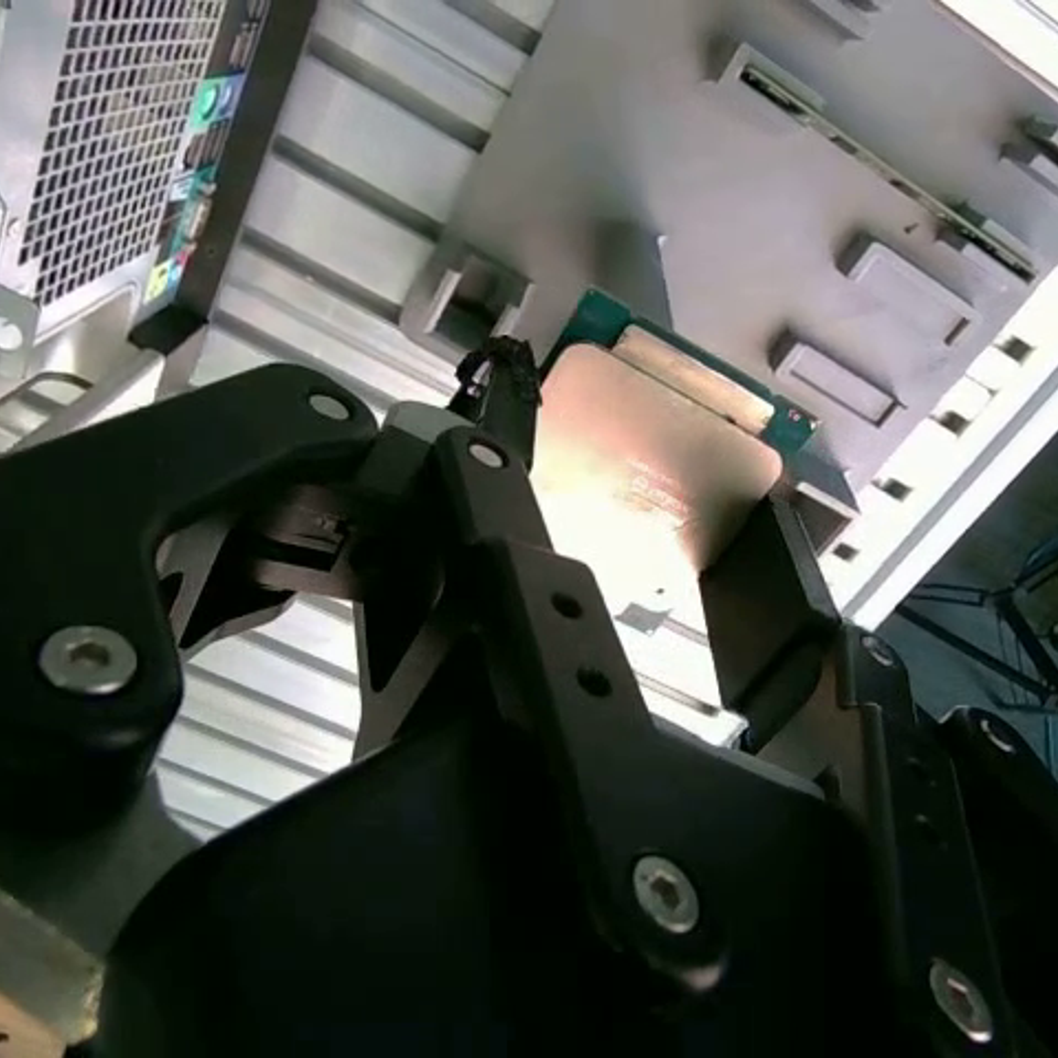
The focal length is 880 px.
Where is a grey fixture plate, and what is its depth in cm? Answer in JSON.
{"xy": [624, 131], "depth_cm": 32.7}
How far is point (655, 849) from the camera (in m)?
0.068
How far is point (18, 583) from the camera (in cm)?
6.8
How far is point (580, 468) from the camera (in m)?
0.150
